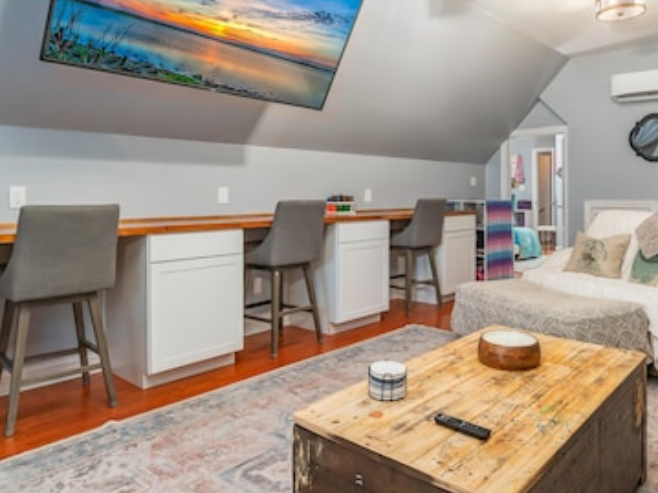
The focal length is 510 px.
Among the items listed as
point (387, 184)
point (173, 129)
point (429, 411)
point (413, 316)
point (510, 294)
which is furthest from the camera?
point (387, 184)

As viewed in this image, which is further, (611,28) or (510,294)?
(611,28)

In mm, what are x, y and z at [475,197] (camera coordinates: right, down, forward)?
(1881, -636, 6251)

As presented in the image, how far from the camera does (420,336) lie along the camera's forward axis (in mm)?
3631

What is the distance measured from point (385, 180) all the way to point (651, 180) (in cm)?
273

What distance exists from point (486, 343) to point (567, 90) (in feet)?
15.4

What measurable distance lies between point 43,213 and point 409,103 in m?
3.04

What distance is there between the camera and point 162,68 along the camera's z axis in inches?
112

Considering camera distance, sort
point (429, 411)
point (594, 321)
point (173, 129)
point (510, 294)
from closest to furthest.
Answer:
point (429, 411) → point (594, 321) → point (510, 294) → point (173, 129)

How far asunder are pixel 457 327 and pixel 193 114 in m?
2.14

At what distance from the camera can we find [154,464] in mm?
2101

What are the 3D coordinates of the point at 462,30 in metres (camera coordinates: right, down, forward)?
(1.11, -1.78, 3.93)

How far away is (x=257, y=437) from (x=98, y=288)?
1.04 m

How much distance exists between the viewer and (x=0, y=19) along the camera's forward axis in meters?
2.42

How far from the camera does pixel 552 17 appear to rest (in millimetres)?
3993

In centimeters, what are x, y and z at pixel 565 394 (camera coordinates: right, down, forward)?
(70, 43, 146)

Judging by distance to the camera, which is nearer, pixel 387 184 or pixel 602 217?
pixel 602 217

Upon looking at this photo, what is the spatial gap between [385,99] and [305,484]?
3426mm

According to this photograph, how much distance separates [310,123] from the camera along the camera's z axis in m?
3.98

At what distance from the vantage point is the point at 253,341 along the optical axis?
12.2ft

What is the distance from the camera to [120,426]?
2.43 m

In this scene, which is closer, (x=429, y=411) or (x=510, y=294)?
(x=429, y=411)

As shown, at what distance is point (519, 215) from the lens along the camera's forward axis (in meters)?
8.91
